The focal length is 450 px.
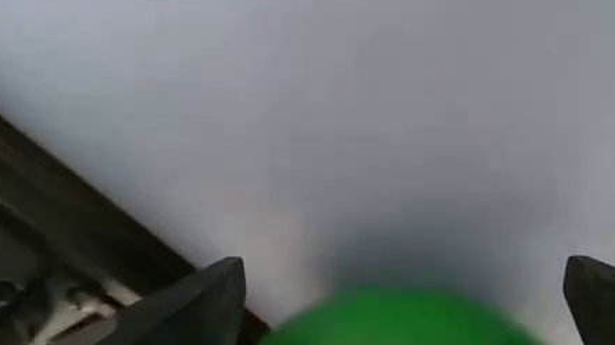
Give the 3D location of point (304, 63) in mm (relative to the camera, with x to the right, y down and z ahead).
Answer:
(0, -25, 105)

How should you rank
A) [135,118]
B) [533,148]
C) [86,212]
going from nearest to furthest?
1. [533,148]
2. [135,118]
3. [86,212]

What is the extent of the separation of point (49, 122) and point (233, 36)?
0.065 m

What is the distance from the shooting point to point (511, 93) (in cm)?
9.6

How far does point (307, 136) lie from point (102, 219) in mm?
77

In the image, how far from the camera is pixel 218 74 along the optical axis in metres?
0.112

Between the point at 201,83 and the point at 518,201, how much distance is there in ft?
0.283

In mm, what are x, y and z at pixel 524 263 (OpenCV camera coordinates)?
(64, 27, 126)

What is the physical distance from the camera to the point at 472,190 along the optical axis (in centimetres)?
11.5

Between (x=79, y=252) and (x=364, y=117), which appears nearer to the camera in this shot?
(x=364, y=117)

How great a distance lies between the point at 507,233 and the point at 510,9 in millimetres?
62

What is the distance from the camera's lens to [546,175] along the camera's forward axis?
10.6 cm

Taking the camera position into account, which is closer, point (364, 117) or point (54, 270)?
point (364, 117)

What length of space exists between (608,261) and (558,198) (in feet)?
0.096

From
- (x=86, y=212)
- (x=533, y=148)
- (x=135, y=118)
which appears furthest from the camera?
(x=86, y=212)

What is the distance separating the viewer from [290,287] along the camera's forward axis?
15.8cm

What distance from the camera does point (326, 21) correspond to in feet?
0.320

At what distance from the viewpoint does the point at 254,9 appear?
0.100 metres

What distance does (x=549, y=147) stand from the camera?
102 mm

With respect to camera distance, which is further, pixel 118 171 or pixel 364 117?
pixel 118 171

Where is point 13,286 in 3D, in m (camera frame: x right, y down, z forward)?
(-0.071, 0.028, 0.116)

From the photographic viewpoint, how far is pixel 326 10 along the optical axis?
0.315 feet
